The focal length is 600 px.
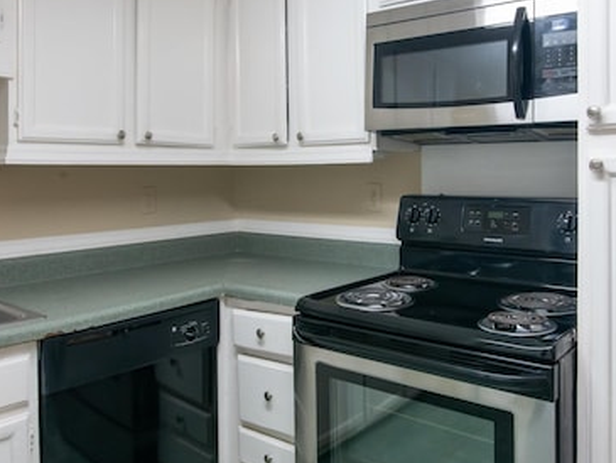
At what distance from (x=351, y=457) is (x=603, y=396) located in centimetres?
71

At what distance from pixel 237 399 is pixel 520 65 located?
1.47 meters

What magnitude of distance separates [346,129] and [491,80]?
581 mm

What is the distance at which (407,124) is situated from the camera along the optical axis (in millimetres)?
2033

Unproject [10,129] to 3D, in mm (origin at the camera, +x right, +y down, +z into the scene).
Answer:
(-959, -331, 1899)

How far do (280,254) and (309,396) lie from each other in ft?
3.51

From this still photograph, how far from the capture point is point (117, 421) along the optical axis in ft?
6.18

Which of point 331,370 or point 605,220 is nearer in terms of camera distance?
point 605,220

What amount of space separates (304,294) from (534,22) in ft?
3.56

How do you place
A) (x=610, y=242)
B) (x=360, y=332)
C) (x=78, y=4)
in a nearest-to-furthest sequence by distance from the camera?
(x=610, y=242)
(x=360, y=332)
(x=78, y=4)

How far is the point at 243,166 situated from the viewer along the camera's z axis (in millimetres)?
3044

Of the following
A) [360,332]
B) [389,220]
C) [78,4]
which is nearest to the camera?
[360,332]

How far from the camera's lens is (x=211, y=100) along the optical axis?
8.30 feet

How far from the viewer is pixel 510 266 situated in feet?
6.59

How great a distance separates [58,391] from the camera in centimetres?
173

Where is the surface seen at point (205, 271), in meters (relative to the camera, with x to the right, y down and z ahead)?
(-0.42, 0.16, 2.46)

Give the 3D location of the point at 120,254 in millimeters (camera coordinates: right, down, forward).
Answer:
(-786, 92, 2520)

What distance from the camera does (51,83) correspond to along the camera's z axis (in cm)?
199

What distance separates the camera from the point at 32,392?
1.69 metres

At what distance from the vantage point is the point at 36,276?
2256mm

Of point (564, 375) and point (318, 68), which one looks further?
point (318, 68)

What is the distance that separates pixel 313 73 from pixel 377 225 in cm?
68

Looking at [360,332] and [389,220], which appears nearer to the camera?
[360,332]
